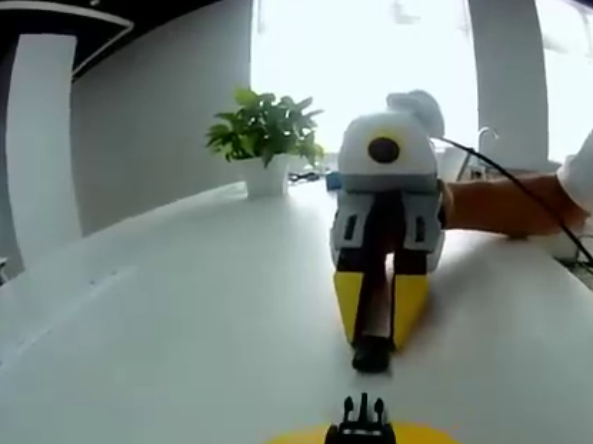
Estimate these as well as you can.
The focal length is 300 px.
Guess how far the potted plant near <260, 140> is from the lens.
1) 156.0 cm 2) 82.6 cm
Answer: 2)
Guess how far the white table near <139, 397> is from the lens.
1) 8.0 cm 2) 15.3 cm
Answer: 2)
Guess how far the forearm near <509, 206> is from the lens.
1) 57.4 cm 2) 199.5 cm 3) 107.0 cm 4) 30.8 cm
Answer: 4)
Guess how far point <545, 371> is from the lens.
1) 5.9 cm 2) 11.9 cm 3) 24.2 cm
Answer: 2)
